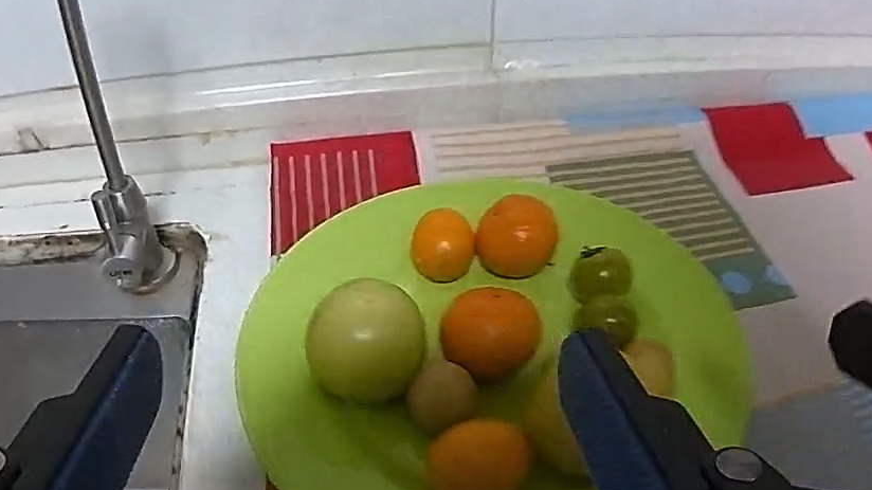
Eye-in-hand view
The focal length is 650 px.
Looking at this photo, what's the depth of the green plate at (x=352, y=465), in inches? approx. 8.7 inches
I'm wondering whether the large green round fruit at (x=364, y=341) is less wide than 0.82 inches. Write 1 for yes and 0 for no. 0
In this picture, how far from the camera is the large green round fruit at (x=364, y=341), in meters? approx. 0.239 meters
